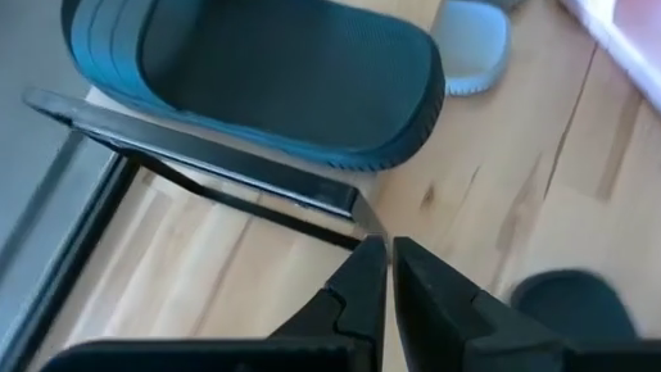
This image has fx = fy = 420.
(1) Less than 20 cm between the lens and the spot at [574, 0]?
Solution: no
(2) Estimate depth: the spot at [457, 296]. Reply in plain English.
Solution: Close to 7.1 cm.
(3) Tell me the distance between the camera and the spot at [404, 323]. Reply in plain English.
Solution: 8.7 cm.
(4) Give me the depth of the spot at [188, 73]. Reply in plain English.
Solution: The camera is 21.0 cm from the spot at [188, 73].
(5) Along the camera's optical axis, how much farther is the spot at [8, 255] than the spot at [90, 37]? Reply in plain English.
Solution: 134.3 cm farther.
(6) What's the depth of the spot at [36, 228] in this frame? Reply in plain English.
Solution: Approximately 154.6 cm.
